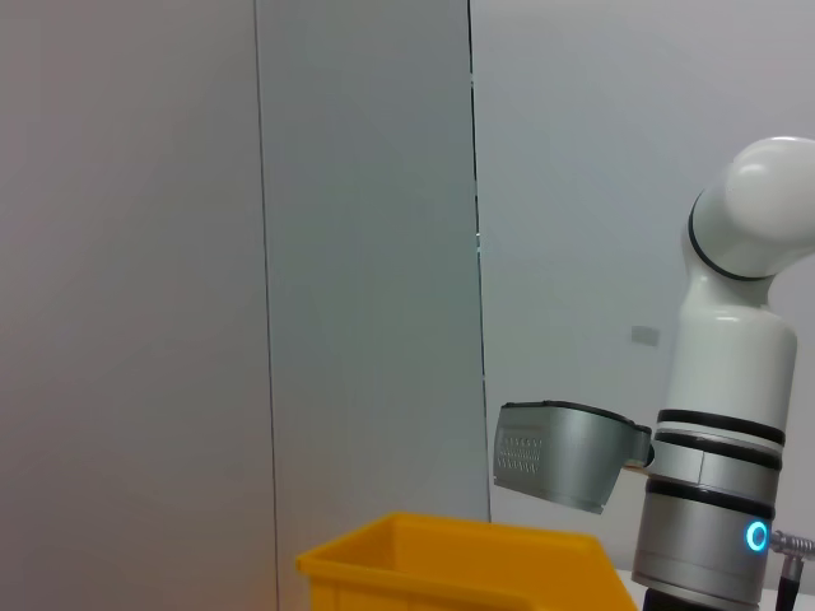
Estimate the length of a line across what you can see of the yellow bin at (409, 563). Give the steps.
True span ≈ 23.2 cm
Edges: (298, 561), (609, 561)
Span in the image = 609 - 298 = 311 px
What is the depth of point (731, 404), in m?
0.410
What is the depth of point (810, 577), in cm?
82.5
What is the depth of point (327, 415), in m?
0.696
